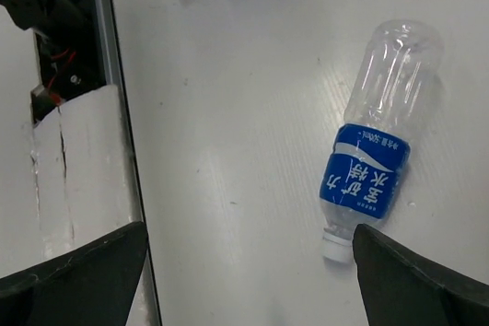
What forward distance along the gripper's pointing direction separates the fingertips from the bottle at column 371, row 148?
(A) 3 inches
(B) 5 inches
B
Which way must you shift to be aligned with the bottle at column 371, row 148: left or right?
(A) right
(B) left
A
